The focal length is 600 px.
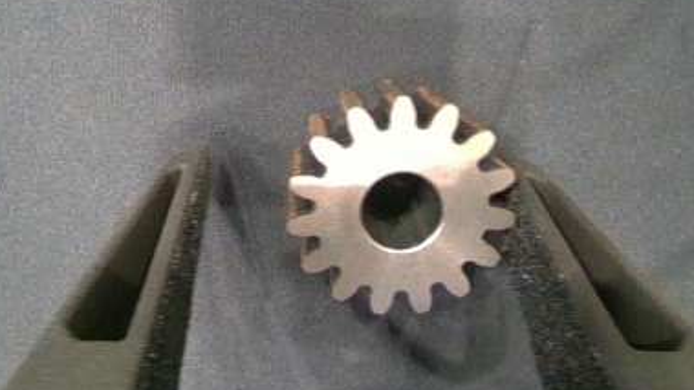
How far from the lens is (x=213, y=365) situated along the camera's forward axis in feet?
0.480

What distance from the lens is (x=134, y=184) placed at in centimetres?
13.1

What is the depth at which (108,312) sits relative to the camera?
8.2 cm

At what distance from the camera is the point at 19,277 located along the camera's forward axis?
5.34 inches

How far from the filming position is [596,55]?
13.0cm

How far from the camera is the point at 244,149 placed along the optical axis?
0.428ft

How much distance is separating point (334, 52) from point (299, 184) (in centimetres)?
3.2

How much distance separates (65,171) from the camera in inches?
5.08

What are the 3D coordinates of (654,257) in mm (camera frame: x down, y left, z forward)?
(15, -72, 145)

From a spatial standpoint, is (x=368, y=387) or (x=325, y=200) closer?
(x=325, y=200)

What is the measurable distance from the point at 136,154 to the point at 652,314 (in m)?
0.103

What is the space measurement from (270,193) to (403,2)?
5.0cm

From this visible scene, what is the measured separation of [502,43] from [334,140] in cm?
4.4

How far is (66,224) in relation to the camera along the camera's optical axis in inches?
5.23

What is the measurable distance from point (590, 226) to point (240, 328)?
0.271 ft

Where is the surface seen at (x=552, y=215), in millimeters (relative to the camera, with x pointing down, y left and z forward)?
(4, -36, 109)

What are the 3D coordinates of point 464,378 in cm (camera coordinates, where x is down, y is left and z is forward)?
(4.6, -2.9, 15.2)

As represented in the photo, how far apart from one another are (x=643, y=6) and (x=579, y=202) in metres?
0.044

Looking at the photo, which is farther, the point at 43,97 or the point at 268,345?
the point at 268,345

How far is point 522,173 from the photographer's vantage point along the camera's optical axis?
0.392 ft
